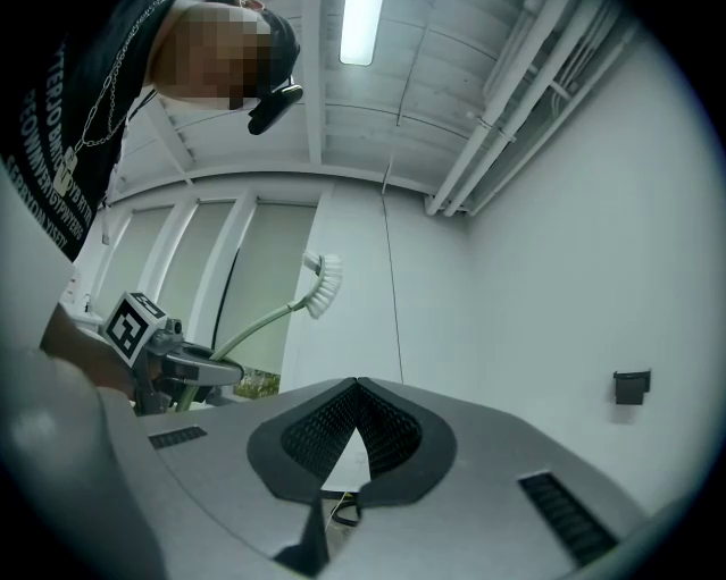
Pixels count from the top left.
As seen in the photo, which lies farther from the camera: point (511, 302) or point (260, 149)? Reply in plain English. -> Point (260, 149) is farther.
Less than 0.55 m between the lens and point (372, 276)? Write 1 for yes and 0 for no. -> 0
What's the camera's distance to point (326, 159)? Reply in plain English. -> Around 1.44 m.
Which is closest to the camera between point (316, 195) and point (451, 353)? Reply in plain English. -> Point (451, 353) is closest.
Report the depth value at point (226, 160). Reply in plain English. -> I'd estimate 1.32 m.
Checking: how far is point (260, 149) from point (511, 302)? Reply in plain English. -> ~2.72 m
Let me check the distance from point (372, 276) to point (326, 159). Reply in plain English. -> roughly 1.26 m
